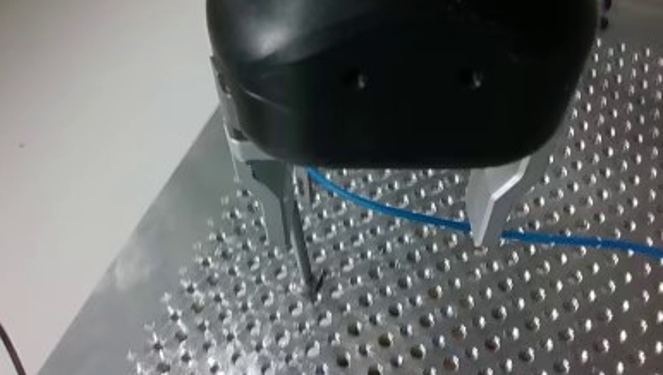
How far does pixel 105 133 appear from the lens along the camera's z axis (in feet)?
1.412

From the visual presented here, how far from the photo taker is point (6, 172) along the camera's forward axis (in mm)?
412

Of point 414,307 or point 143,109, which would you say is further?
point 143,109

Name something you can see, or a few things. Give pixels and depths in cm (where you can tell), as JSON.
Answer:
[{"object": "post", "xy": [304, 255], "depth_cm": 31.0}, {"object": "blue cable", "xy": [402, 212]}]

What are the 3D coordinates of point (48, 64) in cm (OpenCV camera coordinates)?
(-25.6, -11.1, 48.3)

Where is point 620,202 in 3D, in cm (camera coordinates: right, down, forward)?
(20.0, 1.0, 35.8)

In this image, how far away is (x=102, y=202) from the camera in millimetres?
389

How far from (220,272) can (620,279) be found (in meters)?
0.257

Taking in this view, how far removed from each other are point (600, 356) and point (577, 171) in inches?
5.35

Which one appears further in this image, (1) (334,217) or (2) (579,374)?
(1) (334,217)

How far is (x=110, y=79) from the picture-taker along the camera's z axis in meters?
0.466

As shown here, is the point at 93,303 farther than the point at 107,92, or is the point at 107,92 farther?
the point at 107,92

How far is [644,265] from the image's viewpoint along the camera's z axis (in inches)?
13.00

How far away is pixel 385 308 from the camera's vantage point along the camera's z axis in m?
0.325

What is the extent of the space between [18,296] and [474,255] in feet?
0.995

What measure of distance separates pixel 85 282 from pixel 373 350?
0.197 m

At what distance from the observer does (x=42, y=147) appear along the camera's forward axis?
0.425 metres

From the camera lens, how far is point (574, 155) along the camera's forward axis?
38.5 centimetres
